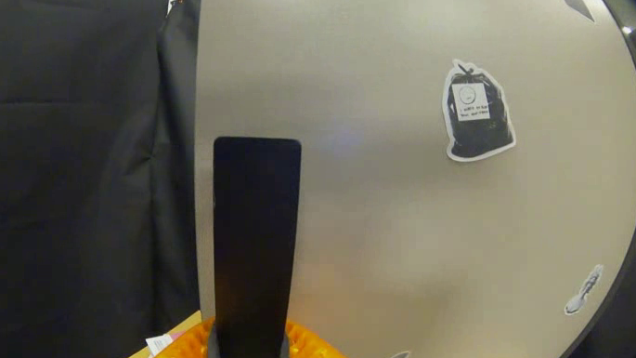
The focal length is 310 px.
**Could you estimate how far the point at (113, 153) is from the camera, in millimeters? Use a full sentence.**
The depth of the point at (113, 153) is 676 millimeters.

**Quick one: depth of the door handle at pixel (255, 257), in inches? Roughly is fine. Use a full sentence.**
The estimated depth of the door handle at pixel (255, 257) from the camera is 4 inches.

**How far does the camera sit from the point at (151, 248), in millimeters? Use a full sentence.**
The z-distance from the camera to the point at (151, 248) is 753 millimeters.

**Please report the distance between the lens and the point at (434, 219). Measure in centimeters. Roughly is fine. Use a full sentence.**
The point at (434, 219) is at a depth of 13 centimeters.

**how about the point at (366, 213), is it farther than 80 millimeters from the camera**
Yes.

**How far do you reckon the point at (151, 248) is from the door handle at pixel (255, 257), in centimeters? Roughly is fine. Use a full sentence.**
The point at (151, 248) and the door handle at pixel (255, 257) sit about 81 centimeters from each other.

